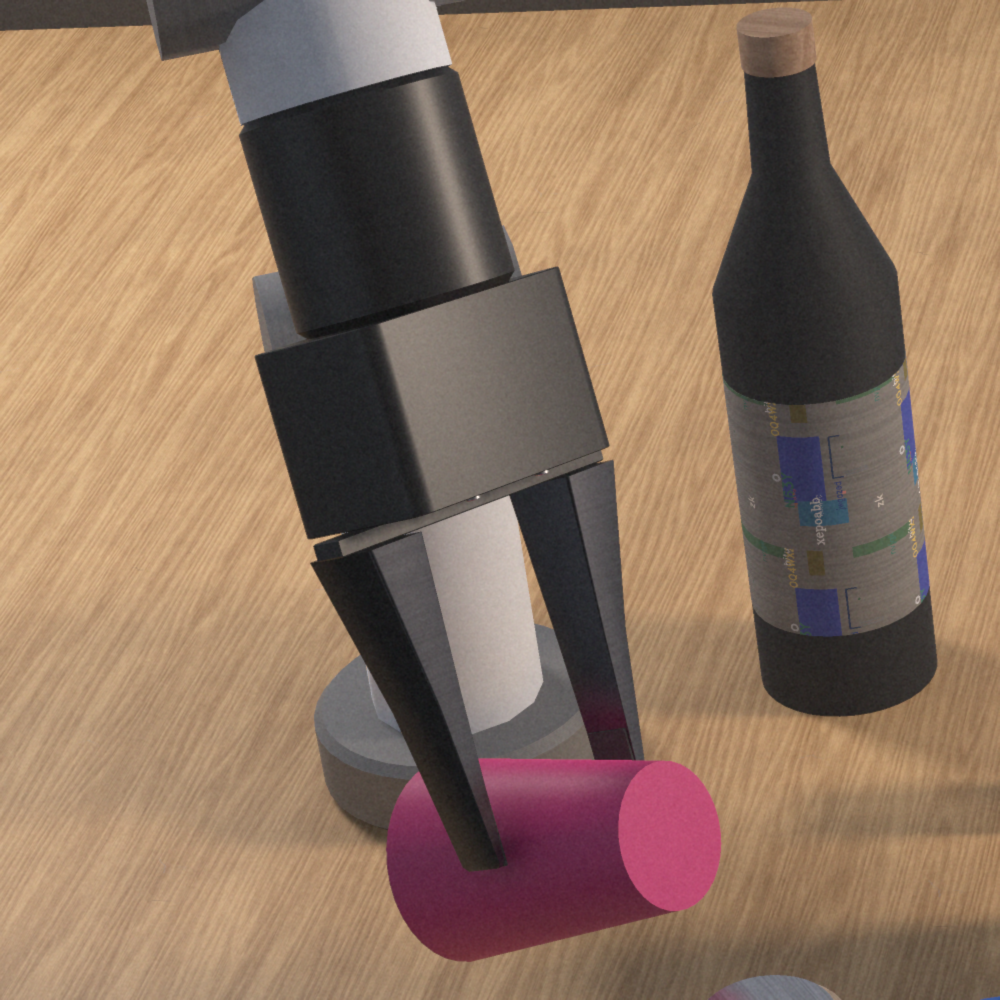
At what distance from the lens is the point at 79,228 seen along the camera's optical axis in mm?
2200

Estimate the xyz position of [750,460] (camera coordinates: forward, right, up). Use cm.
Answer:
(159.6, 10.3, 1.6)

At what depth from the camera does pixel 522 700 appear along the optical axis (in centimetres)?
161.0

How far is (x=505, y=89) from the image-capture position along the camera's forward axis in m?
2.290

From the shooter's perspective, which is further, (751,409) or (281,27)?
(751,409)

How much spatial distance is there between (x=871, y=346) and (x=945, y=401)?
316 millimetres

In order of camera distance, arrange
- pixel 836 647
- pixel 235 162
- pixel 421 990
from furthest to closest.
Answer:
pixel 235 162 → pixel 836 647 → pixel 421 990

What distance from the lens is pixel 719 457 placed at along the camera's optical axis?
1853 mm

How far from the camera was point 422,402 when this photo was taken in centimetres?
123.1

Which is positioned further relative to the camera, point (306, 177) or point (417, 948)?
point (417, 948)

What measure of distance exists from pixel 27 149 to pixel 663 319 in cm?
50.1

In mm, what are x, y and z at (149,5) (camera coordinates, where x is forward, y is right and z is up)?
(1274, -115, 163)

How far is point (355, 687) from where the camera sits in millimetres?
1647

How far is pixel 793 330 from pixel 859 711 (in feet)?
0.598

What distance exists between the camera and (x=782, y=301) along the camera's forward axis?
1549mm

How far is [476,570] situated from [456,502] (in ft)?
1.099

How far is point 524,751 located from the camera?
1.586 m
